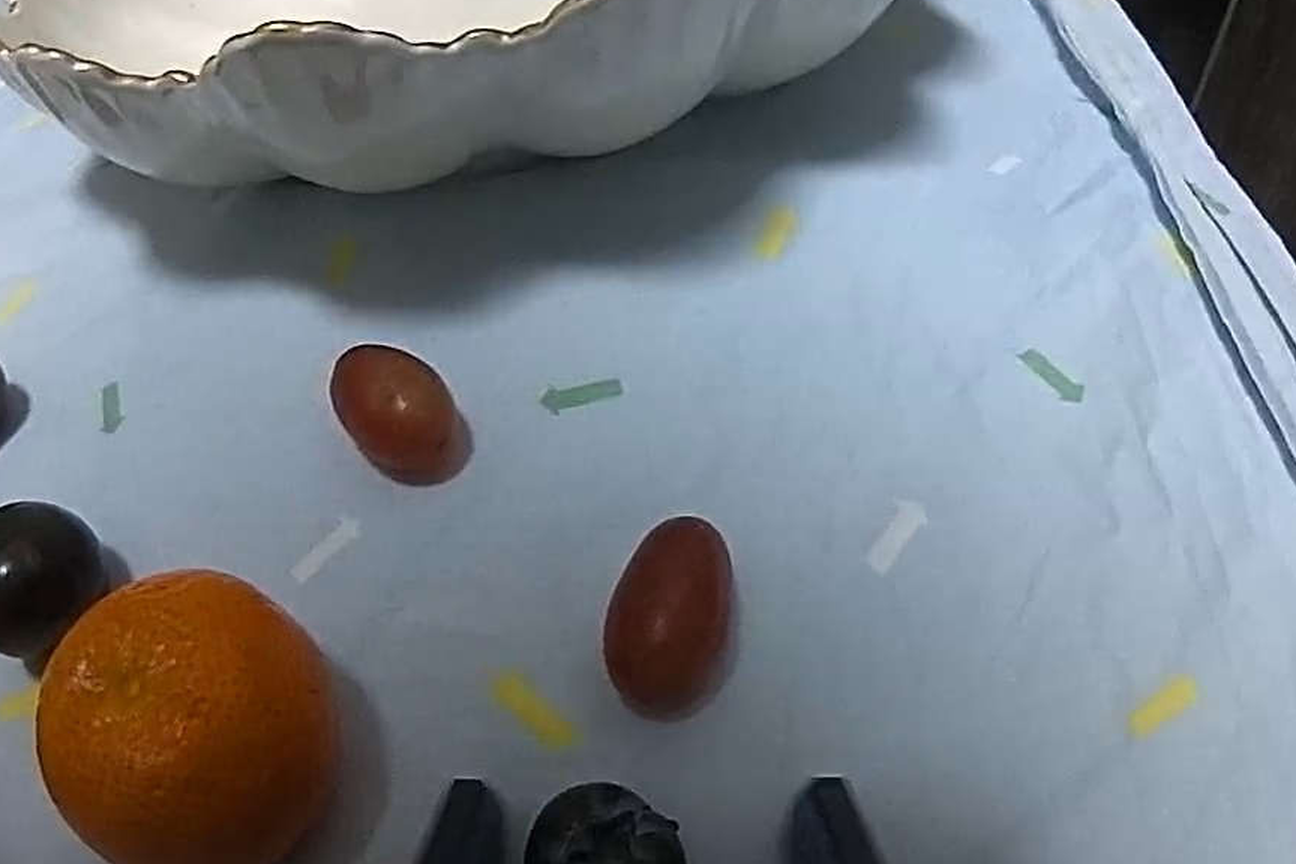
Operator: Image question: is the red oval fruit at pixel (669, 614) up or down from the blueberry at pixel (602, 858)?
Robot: Up
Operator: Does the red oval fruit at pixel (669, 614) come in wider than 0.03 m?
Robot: No
